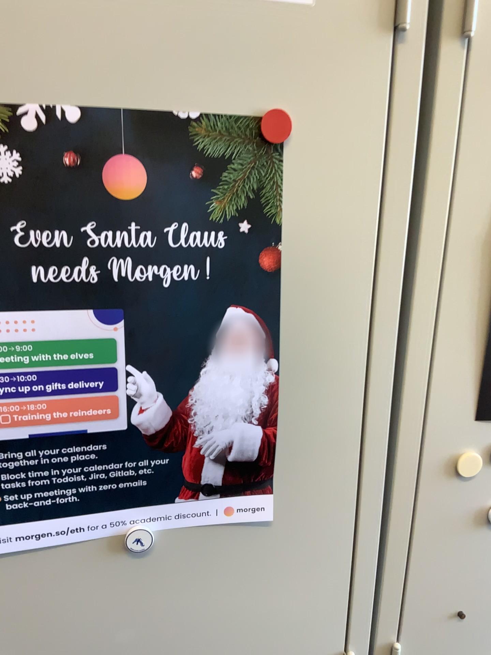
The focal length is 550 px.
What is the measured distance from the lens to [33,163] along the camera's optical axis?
0.47 metres

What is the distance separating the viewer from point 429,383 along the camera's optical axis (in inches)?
24.7

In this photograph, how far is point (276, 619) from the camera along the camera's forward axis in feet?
2.15

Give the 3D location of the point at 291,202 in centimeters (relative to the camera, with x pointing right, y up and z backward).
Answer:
(5, 12, -54)

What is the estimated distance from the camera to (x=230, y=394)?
21.9 inches

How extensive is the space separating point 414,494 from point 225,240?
385mm

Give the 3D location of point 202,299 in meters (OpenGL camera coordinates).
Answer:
(-0.04, 0.02, -0.53)

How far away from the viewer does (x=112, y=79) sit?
47cm

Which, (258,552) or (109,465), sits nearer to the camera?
(109,465)

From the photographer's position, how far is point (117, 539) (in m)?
0.58

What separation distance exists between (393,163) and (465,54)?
0.43ft

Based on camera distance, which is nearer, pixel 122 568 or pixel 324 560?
pixel 122 568

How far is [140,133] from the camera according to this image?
0.48 meters

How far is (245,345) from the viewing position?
0.54 m

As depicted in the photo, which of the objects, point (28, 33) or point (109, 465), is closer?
point (28, 33)

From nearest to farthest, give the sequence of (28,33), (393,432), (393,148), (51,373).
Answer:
(28,33) → (51,373) → (393,148) → (393,432)

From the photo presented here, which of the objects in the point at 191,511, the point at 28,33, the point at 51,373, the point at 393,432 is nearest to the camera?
the point at 28,33

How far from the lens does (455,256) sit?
59 cm

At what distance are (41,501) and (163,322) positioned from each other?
22 centimetres

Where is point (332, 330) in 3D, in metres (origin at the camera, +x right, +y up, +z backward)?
(0.09, -0.01, -0.58)

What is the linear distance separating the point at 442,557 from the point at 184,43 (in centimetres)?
66

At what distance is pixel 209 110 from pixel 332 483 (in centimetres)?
42

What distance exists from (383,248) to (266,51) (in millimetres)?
222
